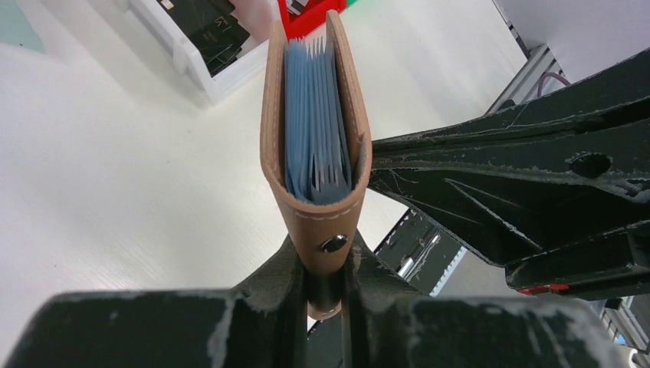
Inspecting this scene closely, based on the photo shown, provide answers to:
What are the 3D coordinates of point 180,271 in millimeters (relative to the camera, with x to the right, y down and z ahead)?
(-166, 96, 365)

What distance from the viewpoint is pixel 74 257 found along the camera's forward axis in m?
0.325

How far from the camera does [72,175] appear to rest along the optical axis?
1.085ft

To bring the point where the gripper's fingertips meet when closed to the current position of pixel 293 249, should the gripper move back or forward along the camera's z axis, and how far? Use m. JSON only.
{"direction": "back", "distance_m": 0.044}

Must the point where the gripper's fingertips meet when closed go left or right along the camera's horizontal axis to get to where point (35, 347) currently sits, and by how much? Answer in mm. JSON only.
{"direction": "left", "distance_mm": 27}

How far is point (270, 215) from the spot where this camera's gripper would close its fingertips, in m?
0.277

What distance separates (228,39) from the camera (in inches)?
15.39

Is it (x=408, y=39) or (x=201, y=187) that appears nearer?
(x=201, y=187)

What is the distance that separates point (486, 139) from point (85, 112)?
1.269ft

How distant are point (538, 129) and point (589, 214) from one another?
0.114ft

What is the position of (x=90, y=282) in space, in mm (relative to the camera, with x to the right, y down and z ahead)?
(-240, 97, 328)

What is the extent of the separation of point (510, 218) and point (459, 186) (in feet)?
0.081

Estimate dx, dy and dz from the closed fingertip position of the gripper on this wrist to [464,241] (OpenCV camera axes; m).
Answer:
(0.060, 0.006, -0.007)

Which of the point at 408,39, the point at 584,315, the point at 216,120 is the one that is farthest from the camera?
the point at 408,39

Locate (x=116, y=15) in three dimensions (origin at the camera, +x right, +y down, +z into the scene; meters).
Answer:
(-0.236, -0.187, 0.363)

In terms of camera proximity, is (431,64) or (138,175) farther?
(431,64)

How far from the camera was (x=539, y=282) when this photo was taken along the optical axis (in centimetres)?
13.0

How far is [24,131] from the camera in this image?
318 millimetres

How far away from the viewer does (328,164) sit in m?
0.078

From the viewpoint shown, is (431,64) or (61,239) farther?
(431,64)

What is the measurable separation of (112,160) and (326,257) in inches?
13.80

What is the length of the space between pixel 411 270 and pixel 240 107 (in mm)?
335

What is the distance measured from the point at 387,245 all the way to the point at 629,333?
659 millimetres

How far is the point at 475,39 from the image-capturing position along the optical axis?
2.045ft

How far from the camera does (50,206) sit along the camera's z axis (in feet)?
1.053

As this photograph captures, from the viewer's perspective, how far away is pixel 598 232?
0.358 ft

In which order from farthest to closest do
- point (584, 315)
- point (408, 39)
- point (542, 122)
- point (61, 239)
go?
point (408, 39)
point (61, 239)
point (542, 122)
point (584, 315)
